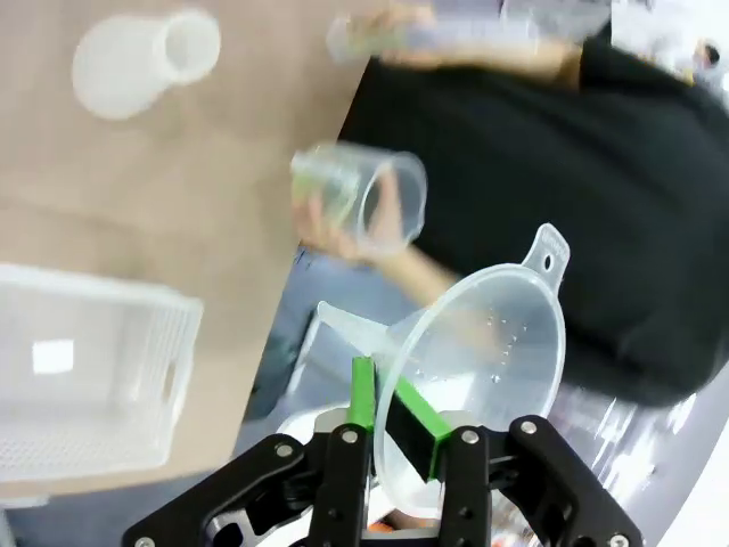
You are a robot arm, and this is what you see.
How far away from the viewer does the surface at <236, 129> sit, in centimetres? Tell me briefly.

Along the camera's viewing axis, the surface at <236, 129> is 45.5 centimetres out.

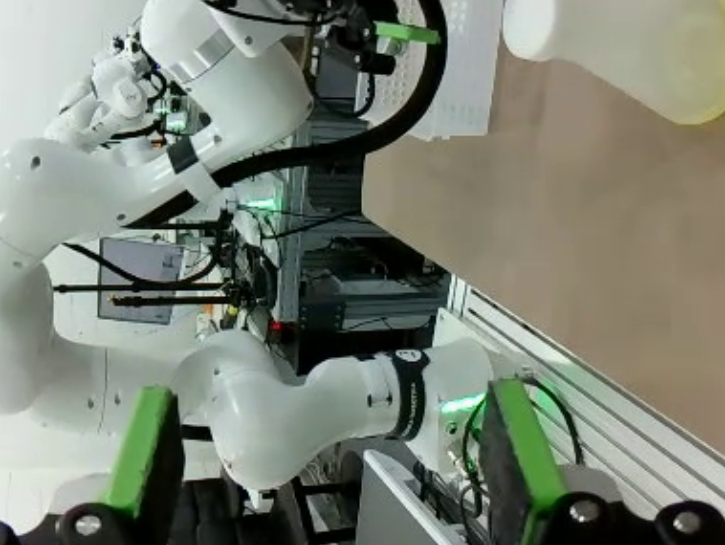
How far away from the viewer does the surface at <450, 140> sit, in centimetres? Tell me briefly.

Along the camera's viewing axis, the surface at <450, 140> is 80.2 centimetres out.

